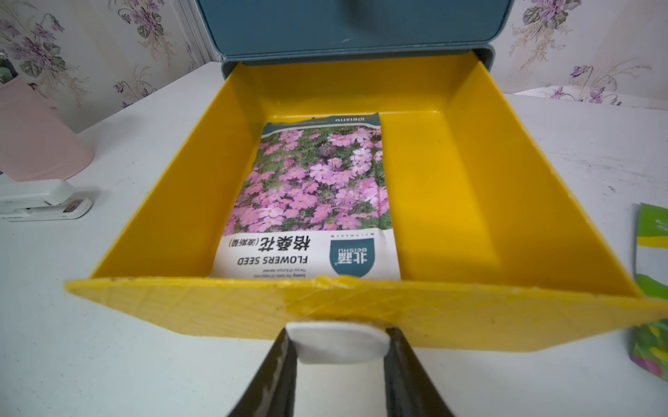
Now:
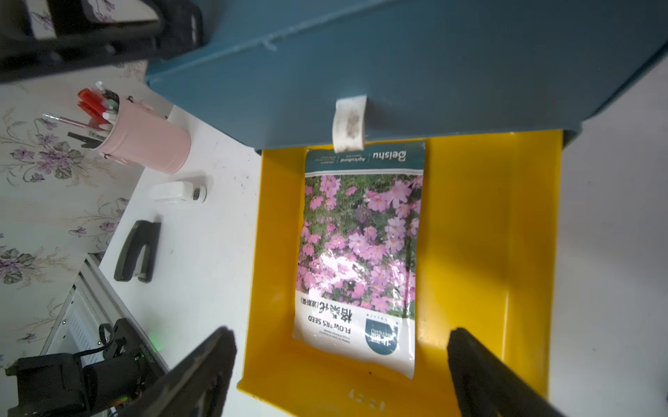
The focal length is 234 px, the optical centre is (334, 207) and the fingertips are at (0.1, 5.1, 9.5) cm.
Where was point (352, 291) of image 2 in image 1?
[311, 217]
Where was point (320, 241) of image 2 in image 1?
[273, 175]
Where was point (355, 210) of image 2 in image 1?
[319, 147]
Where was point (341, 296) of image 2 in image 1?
[295, 225]
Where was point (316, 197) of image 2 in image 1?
[273, 145]
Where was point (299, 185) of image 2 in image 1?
[252, 146]
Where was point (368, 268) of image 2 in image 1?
[332, 192]
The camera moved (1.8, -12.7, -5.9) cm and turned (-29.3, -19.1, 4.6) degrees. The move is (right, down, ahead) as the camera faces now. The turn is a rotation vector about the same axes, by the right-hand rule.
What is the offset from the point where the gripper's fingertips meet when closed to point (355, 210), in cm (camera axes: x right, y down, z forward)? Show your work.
Match in image 1: (319, 147)
Lens distortion: small
Without the rotation = (319, 147) rotated by (29.3, 19.1, -4.6) degrees = (396, -25)
Shift in y = -25 - 210 = -235 px
Pixels from centre = -25 - 207 = -232 px
Depth = (focal length * move down - pixels from centre * move ahead) / shift = (234 * (-12.7) - (-232) * (-5.9)) / (-235) = (-2971.8 - 1368.8) / (-235) = -4340.6 / (-235) = 18.5 cm
Right of the camera = (x - centre x) * depth / focal length = (355 - 334) * 18.5 / 234 = 1.7 cm
Down from the camera = (y - centre y) * depth / focal length = (210 - 207) * 18.5 / 234 = 0.2 cm
From the fingertips = (right, down, depth) - fingertips = (1.7, 0.2, 18.5) - (0.1, 5.1, 9.5) = (1.6, -4.9, 9.0) cm
Is that point where the fingertips would close? no
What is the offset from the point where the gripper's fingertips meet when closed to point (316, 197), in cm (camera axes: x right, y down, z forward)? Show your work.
Match in image 1: (273, 145)
Lens distortion: small
Without the rotation = (273, 145) rotated by (29.3, 19.1, -4.6) degrees = (336, -10)
Shift in y = -10 - 197 = -207 px
Pixels from centre = -10 - 207 = -217 px
Depth = (focal length * move down - pixels from centre * move ahead) / shift = (234 * (-12.7) - (-217) * (-5.9)) / (-207) = (-2971.8 - 1280.3) / (-207) = -4252.1 / (-207) = 20.5 cm
Right of the camera = (x - centre x) * depth / focal length = (316 - 334) * 20.5 / 234 = -1.6 cm
Down from the camera = (y - centre y) * depth / focal length = (197 - 207) * 20.5 / 234 = -0.9 cm
From the fingertips = (right, down, depth) - fingertips = (-1.6, -0.9, 20.5) - (0.1, 5.1, 9.5) = (-1.7, -6.0, 11.0) cm
Is that point where the fingertips would close? no
